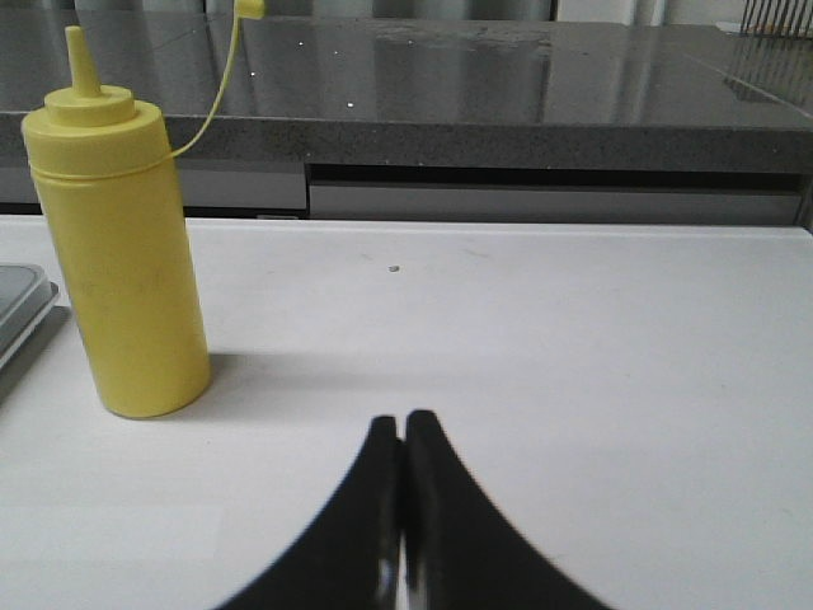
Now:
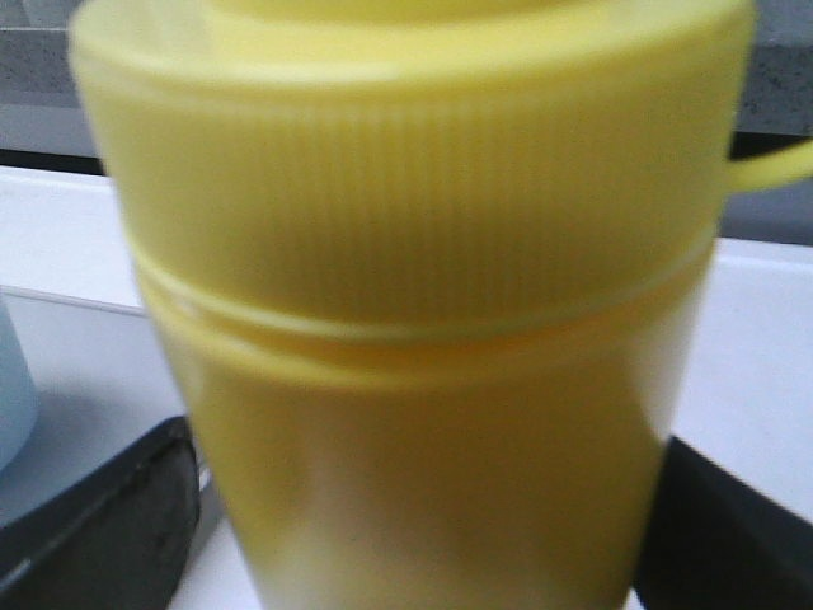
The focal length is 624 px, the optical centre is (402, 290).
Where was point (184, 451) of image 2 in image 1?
on the gripper
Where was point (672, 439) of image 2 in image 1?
on the gripper
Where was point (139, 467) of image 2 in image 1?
on the gripper
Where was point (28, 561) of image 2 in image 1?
on the gripper
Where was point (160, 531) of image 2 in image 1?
on the gripper
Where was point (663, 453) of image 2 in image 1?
on the gripper
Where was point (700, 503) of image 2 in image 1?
on the gripper
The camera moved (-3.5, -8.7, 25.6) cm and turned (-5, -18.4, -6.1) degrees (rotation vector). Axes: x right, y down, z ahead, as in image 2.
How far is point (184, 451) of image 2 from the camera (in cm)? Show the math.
Match in image 1: it moves with the camera, so can't triangulate
Depth by eye ≈ 10.7 cm
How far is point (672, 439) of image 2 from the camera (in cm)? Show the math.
Match in image 1: it moves with the camera, so can't triangulate
Depth by eye ≈ 10.3 cm
